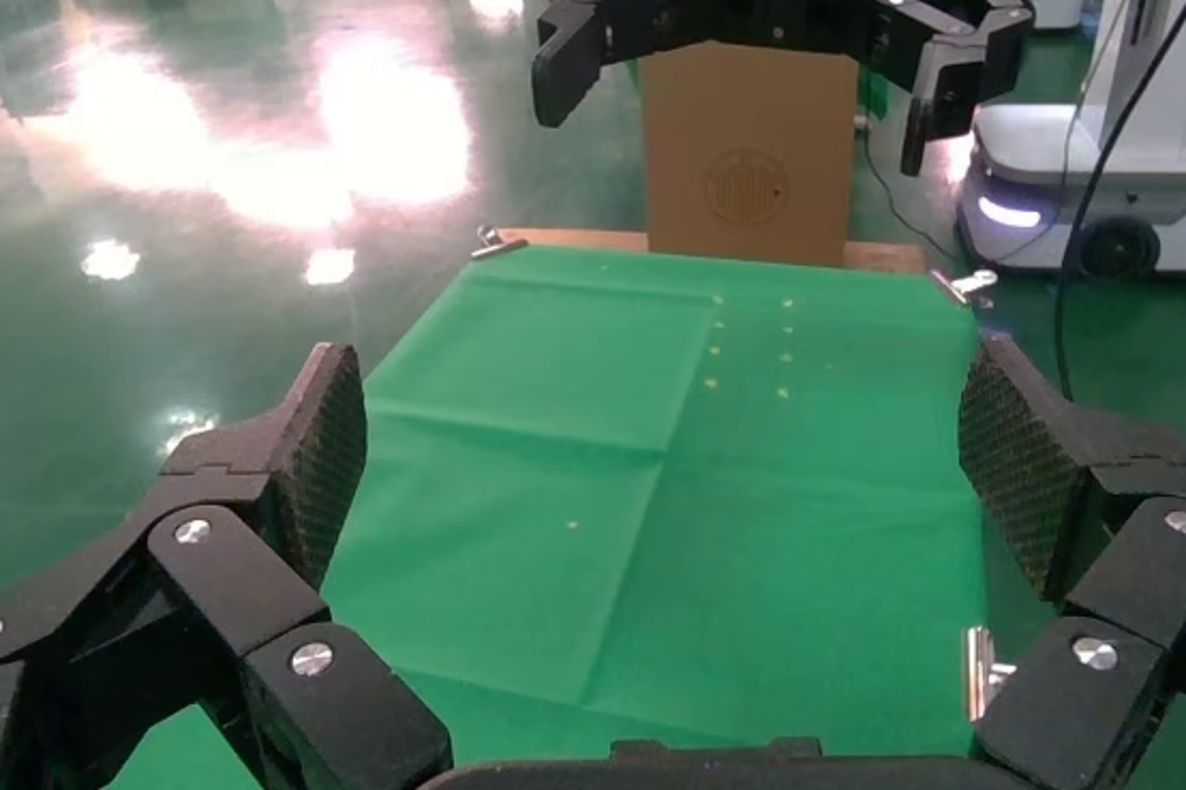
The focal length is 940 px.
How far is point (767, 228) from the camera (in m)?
2.048
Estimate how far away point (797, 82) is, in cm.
184.2
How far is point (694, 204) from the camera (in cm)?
204.1
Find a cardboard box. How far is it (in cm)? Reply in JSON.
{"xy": [748, 108], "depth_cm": 188.9}
